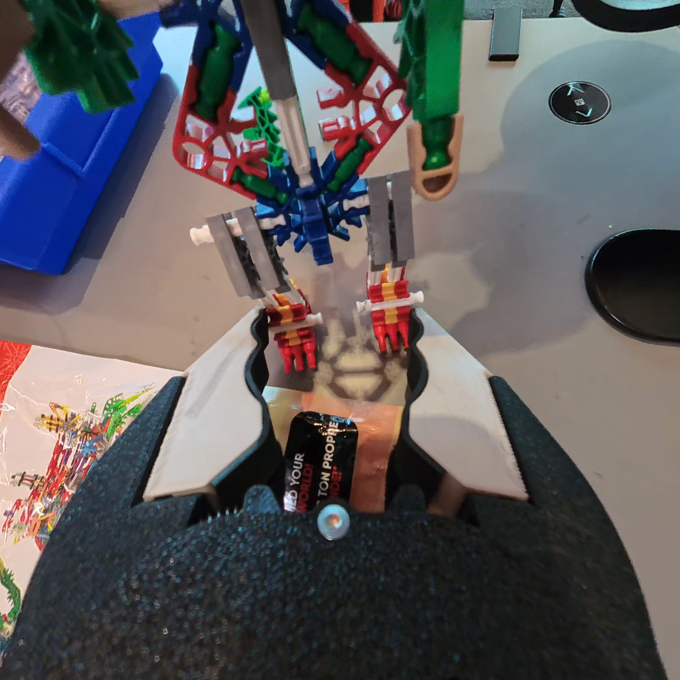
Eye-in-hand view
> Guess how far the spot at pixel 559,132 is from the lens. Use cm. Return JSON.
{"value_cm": 17.4}
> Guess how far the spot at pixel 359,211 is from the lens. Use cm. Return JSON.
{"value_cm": 9.4}
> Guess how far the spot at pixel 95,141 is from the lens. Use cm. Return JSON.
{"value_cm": 17.1}
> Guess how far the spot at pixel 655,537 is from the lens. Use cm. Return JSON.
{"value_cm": 11.9}
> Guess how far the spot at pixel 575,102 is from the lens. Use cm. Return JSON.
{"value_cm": 17.8}
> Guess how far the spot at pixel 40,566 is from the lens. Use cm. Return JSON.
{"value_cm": 5.0}
